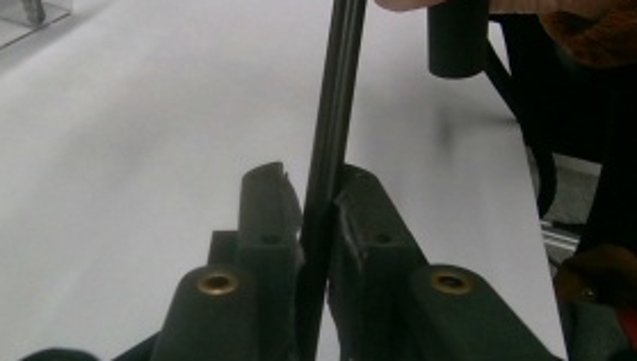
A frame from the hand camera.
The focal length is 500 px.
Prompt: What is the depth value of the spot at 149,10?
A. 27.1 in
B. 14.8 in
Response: B. 14.8 in

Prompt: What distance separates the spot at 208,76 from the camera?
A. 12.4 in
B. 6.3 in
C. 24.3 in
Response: A. 12.4 in

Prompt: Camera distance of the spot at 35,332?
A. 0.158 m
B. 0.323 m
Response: A. 0.158 m

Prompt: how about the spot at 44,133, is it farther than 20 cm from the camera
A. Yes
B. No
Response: A. Yes

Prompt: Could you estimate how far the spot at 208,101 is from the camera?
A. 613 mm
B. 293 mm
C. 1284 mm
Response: B. 293 mm

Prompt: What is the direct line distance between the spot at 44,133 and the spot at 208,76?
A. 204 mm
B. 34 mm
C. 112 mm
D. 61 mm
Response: C. 112 mm

